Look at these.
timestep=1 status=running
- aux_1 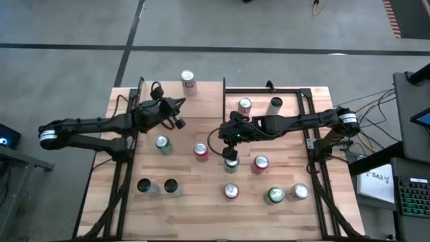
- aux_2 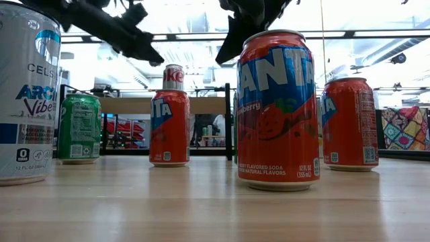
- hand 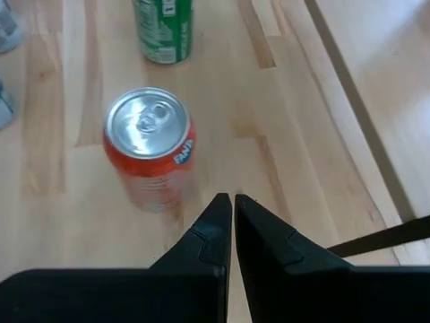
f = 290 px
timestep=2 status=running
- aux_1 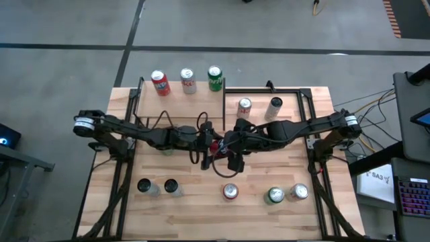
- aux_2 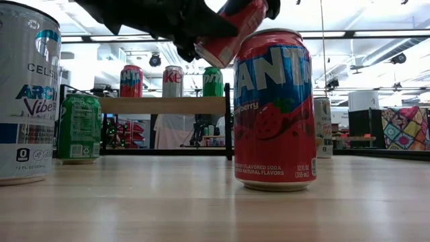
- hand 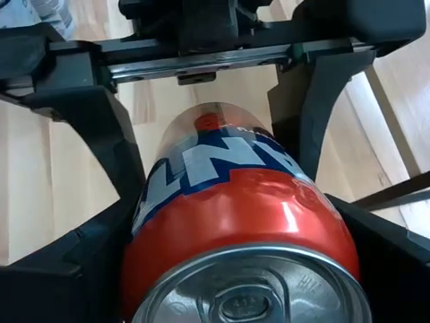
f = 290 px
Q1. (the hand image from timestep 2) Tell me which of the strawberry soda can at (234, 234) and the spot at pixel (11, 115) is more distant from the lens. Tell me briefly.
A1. The spot at pixel (11, 115) sits farther back.

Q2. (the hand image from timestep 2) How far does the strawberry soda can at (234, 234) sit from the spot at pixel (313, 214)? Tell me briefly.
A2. Estimated: 19 millimeters.

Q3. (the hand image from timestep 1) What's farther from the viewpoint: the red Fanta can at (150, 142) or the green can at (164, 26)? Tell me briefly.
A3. The green can is farther.

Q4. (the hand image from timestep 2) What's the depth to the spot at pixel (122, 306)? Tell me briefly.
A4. 67 millimeters.

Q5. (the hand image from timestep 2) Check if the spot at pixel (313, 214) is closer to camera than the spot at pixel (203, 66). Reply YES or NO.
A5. YES.

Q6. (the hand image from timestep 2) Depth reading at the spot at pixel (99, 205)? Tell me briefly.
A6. It's roughly 326 millimeters from the lens.

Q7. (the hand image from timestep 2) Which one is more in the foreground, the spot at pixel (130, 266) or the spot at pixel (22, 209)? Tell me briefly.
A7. The spot at pixel (130, 266), I think.

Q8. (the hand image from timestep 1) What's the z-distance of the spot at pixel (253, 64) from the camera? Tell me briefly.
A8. Roughly 379 millimeters from the viewpoint.

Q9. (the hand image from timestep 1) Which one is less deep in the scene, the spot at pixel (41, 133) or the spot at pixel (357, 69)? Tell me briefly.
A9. the spot at pixel (357, 69)

